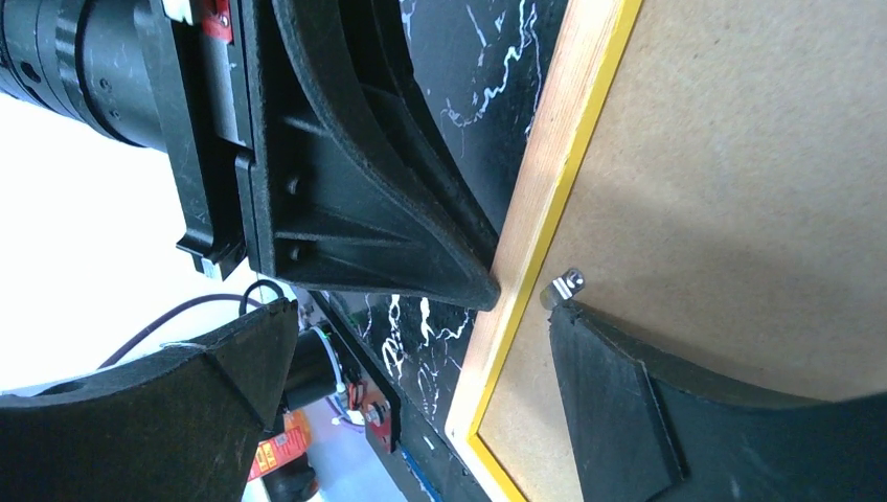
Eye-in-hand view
Looking at the image, does the brown backing board located at (x=722, y=235) sit to the right of the end effector? yes
From this vantage point, how far off is the brown backing board located at (x=722, y=235) (millimeters)? Just the number. 104
